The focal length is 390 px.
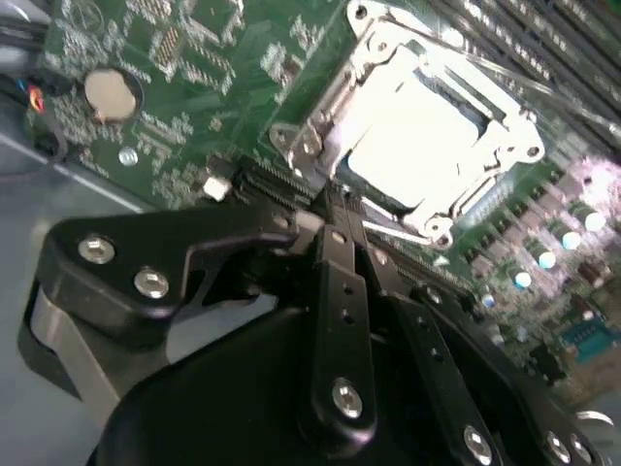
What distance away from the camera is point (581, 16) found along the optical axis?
0.449 ft

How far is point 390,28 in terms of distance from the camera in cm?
14.0

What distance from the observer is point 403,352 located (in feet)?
0.279

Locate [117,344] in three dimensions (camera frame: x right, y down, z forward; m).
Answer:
(-0.034, 0.020, 0.068)

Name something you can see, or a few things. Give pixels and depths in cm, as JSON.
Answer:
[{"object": "thin silver locking lever", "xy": [390, 230], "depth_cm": 18.6}, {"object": "coin battery", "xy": [113, 92], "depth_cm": 15.2}, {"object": "silver cpu cover", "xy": [417, 141], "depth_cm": 15.7}]

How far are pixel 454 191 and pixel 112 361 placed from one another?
149mm

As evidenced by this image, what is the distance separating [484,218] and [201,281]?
0.470 ft

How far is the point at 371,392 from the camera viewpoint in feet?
0.217

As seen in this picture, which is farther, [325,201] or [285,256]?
[325,201]

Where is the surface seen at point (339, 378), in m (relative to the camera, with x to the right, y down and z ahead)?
(0.005, 0.025, 0.066)

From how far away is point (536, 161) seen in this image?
0.168 meters

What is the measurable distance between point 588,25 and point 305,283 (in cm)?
14.0

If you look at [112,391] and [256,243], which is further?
[256,243]

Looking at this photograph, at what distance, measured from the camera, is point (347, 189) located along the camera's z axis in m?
0.174

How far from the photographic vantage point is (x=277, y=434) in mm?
59

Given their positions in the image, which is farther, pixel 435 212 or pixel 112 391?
pixel 435 212

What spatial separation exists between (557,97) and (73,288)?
17.6 cm

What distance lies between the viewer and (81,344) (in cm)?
6.6
